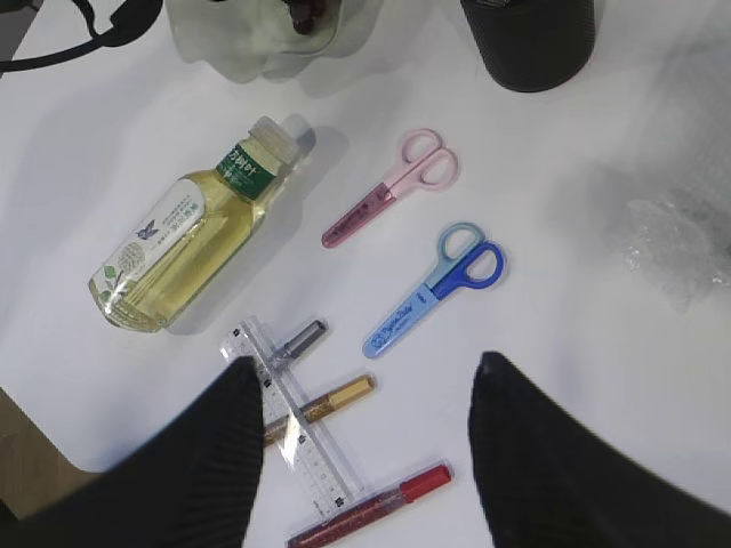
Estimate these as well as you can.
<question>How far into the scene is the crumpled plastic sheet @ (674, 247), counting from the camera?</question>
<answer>~0.350 m</answer>
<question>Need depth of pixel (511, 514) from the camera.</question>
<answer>~0.094 m</answer>
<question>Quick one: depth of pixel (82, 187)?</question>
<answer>~0.590 m</answer>
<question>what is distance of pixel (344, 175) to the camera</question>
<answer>~0.460 m</answer>
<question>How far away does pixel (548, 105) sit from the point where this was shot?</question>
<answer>~0.404 m</answer>
